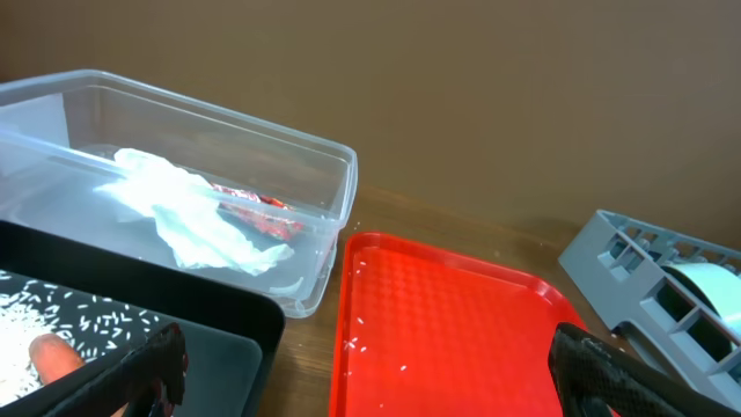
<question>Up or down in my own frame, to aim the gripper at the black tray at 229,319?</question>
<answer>down</answer>
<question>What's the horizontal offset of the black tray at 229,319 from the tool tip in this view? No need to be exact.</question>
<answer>11cm left</answer>
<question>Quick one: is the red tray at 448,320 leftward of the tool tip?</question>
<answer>no</answer>
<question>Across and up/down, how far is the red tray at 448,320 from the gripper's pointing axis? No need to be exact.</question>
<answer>8cm right, then 21cm down</answer>
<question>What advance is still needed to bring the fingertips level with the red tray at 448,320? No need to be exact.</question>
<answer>24cm</answer>
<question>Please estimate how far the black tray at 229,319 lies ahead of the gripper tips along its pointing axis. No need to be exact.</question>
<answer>16cm</answer>
